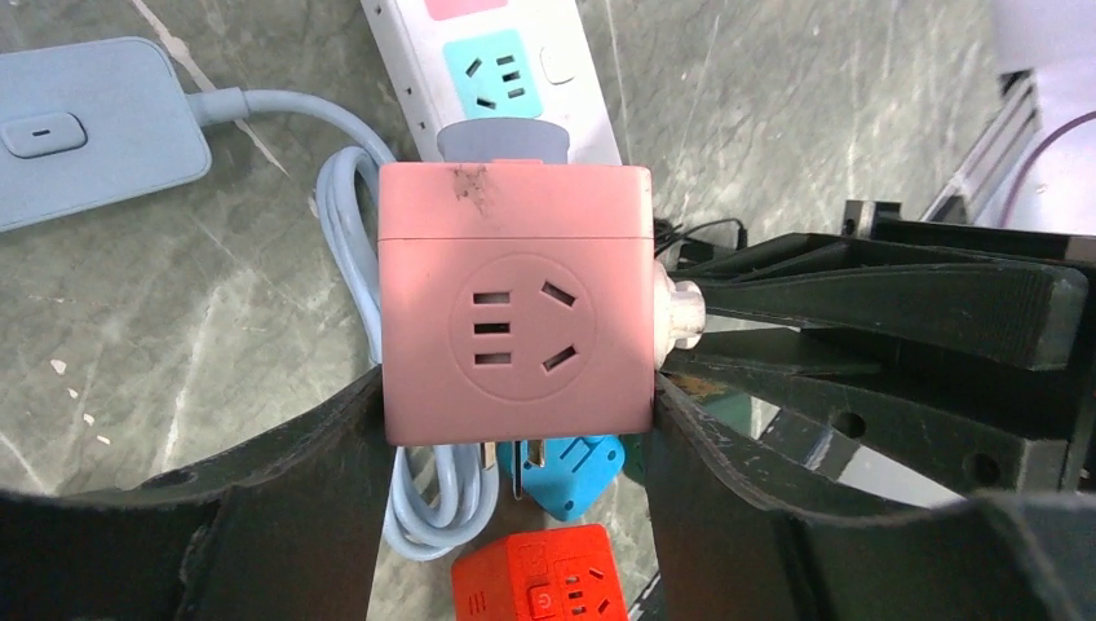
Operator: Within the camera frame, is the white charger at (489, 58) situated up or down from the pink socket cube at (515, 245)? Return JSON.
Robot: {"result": "up"}
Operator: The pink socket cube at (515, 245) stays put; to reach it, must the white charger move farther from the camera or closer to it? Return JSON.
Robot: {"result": "closer"}
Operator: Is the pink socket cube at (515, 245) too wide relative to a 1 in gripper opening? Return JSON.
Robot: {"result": true}
